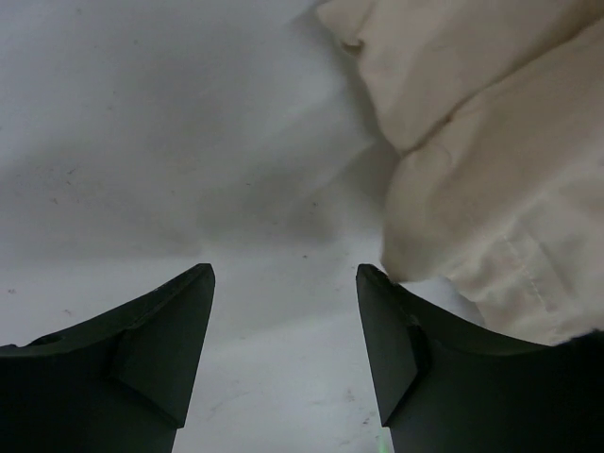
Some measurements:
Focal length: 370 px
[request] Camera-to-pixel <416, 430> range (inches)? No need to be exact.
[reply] 3 in
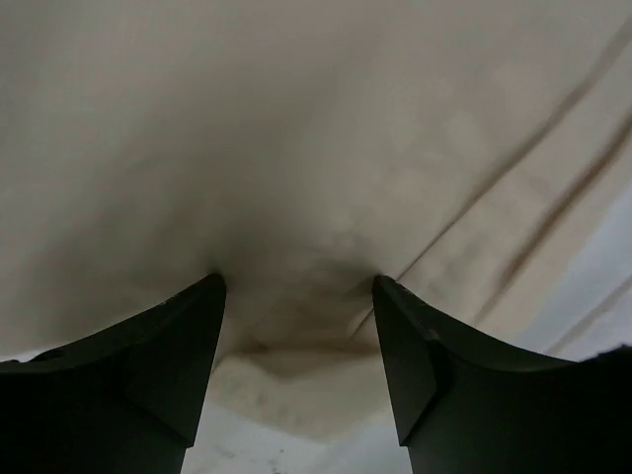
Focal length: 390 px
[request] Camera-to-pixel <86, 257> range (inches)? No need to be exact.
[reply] 5 in
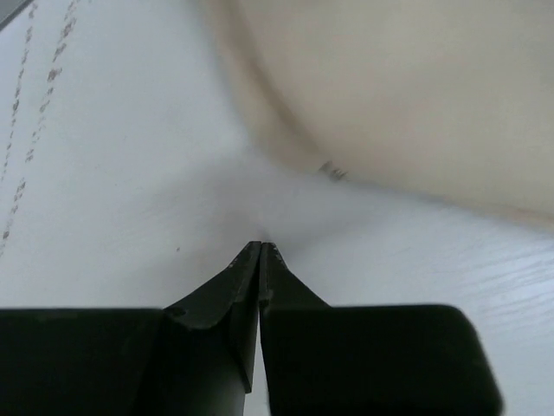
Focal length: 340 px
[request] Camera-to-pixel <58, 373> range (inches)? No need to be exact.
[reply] 1 in
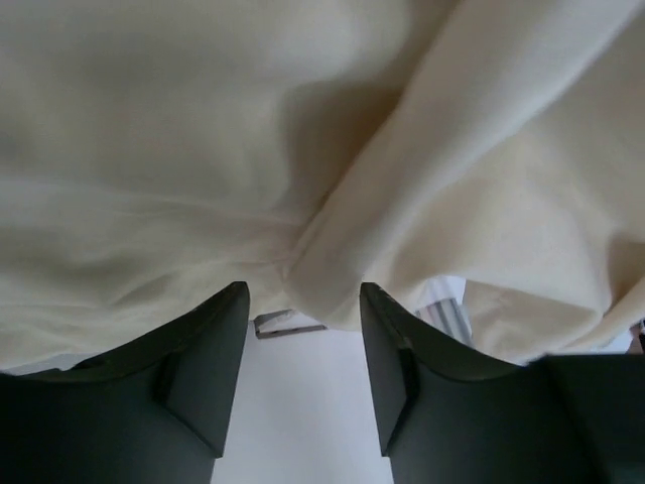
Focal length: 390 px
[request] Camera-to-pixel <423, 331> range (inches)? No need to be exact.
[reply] 4 in
